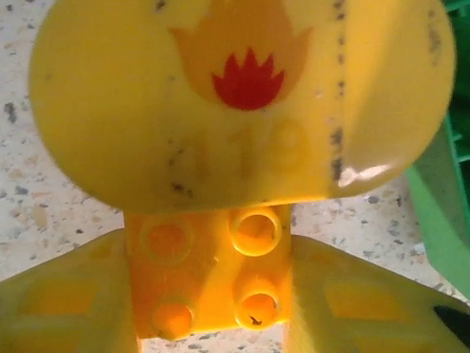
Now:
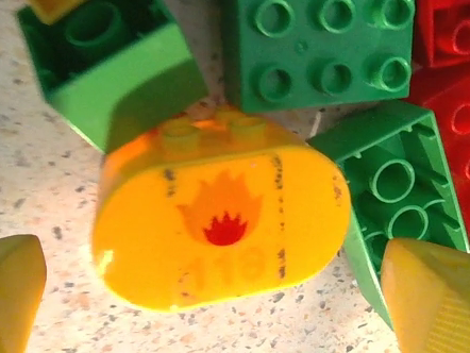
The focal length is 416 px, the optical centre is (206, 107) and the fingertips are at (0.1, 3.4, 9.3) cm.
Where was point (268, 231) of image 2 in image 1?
[317, 94]
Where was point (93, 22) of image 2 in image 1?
out of view
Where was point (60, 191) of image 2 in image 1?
[17, 51]
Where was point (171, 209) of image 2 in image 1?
[161, 34]
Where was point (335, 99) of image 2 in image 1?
out of view
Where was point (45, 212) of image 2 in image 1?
out of view
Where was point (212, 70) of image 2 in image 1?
out of view
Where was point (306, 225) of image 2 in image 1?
[379, 94]
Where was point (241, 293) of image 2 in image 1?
[269, 199]
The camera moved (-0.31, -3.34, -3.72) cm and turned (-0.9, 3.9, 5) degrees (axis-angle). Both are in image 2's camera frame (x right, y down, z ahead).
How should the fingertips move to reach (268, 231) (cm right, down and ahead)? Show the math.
Match in image 1: (317, 94)
Lens distortion: small
Without the rotation = (317, 94) rotated by (0.9, -3.9, -5) degrees = (285, 79)
Disparity in y = 79 − 231 = -152 px
Pixels from centre = 79 − 107 = -28 px
Depth = (focal length × move down − pixels from centre × move ahead) ÷ disparity = (416 × (-3.34) − (-28) × (-3.72)) ÷ (-152) = (-1389.44 − 104.16) ÷ (-152) = -1493.6 ÷ (-152) = 9.8 cm
Right of the camera = (x − centre x) × depth ÷ focal length = (268 − 206) × 9.8 ÷ 416 = 1.5 cm
Down from the camera = (y − centre y) × depth ÷ focal length = (231 − 107) × 9.8 ÷ 416 = 2.9 cm
From the fingertips = (right, down, depth) − fingertips = (1.5, 2.9, 9.8) − (0.1, 3.4, 9.3) = (1.4, -0.5, 0.5) cm
Between the fingers? maybe
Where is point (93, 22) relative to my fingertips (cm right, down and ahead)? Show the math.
Match in image 1: out of view, so can't triangulate
Estimated depth ≈ 9.5 cm
Right of the camera = (x − centre x) × depth ÷ focal length = (93 − 206) × 9.5 ÷ 416 = -2.6 cm
Down from the camera = (y − centre y) × depth ÷ focal length = (22 − 107) × 9.5 ÷ 416 = -1.9 cm
From the fingertips = (right, down, depth) − fingertips = (-2.6, -1.9, 9.5) − (0.1, 3.4, 9.3) = (-2.7, -5.3, 0.2) cm
Between the fingers? no
